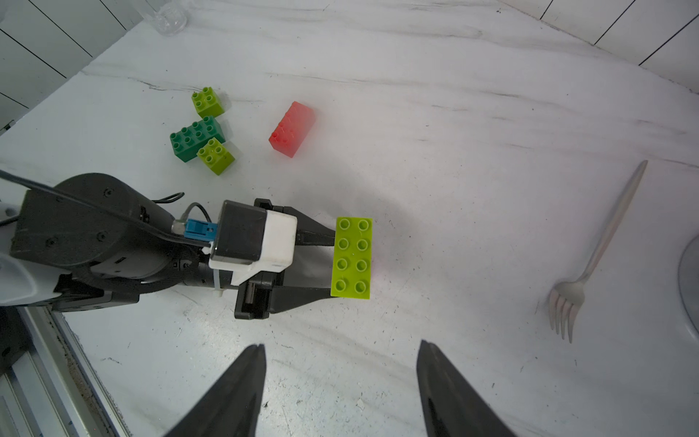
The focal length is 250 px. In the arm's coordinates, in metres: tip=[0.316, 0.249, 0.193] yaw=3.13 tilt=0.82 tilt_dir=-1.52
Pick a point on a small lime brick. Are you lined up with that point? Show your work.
Small lime brick: pixel (216, 156)
Where the gripper would land if lowered straight down: (352, 332)
Offset right in the image ≈ -0.175 m
Offset up in the image ≈ 0.196 m
Image right, in the arm's axes = (cos(yaw), sin(yaw)) = (cos(3.13), sin(3.13)) = (-1.000, 0.012)
Image up, in the arm's axes = (-sin(yaw), cos(yaw)) = (-0.012, -1.000)
Move = offset right · image right + offset up · image up = -0.175 · (-1.000, 0.012) + 0.196 · (-0.012, -1.000) = (0.173, -0.198) m
Goal = tip + move = (0.316, 0.249) + (0.173, -0.198) = (0.489, 0.051) m
Distance to move = √(0.173² + (-0.198)²) = 0.263 m
Lined up (within 0.02 m)? 0.263 ≥ 0.02, so no
